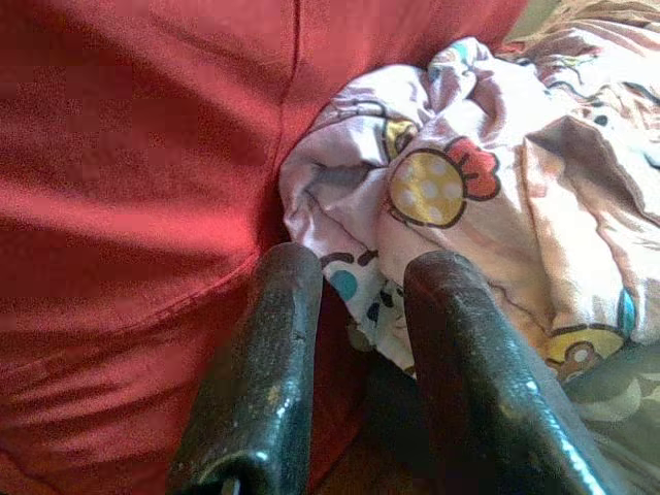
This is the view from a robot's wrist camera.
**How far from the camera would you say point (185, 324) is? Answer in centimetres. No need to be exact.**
31 cm

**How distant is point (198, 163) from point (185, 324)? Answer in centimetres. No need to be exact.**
13 cm

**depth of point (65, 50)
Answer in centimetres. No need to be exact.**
15 cm

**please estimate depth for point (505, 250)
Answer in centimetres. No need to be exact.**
28 cm

